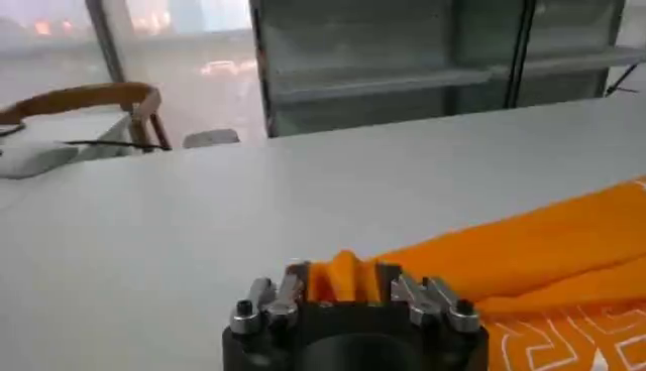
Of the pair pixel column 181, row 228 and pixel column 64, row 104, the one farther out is pixel column 64, row 104.
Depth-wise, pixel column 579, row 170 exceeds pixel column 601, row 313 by 18.7 cm.
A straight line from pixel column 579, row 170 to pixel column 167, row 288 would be 48.1 cm long.
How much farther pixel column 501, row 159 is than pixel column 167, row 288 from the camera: 18.2 cm.
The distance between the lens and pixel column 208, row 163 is 50.5 cm.
